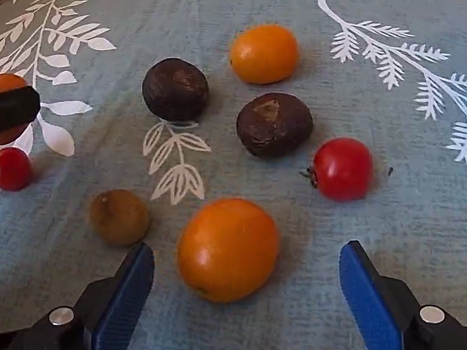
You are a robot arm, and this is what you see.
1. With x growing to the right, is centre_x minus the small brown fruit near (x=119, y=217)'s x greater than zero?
yes
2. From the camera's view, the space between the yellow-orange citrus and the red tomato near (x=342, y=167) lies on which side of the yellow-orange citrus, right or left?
right
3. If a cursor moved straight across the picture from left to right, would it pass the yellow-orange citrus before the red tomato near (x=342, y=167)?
yes
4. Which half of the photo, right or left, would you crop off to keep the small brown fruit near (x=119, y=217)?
right
